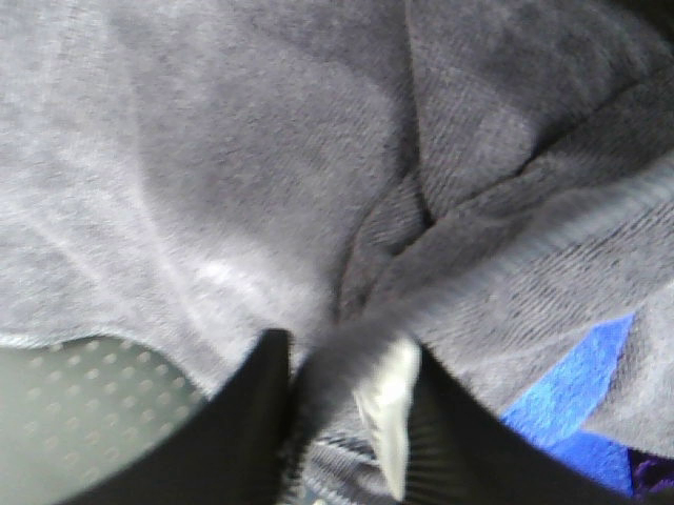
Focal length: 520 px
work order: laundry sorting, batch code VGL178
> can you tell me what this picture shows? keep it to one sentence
a blurry gripper is over a pile of crumpled cloth, mostly grey with some green and bright blue pieces.
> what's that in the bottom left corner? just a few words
green cloth with pale dots
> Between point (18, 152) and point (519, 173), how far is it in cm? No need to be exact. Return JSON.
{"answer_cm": 15}
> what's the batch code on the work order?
the batch code is VGL178.
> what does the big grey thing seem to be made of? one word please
fabric
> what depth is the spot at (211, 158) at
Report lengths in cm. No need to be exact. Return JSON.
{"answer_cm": 15}
